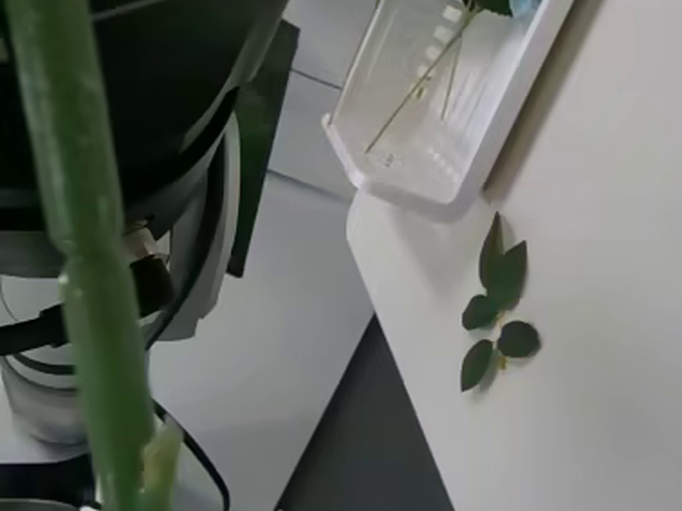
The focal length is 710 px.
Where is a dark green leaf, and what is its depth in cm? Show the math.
Position in the image: (477, 360)
Endpoints: (463, 391), (488, 341)
Span in the image = √((488 − 463)² + (391 − 341)²) = 56 px
True span ≈ 4.5 cm
Distance = focal length × true span ÷ span in the image = 710 × 4.5 ÷ 56 = 57.1 cm
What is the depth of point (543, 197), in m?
0.57
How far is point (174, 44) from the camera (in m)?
0.11
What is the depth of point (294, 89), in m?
2.36
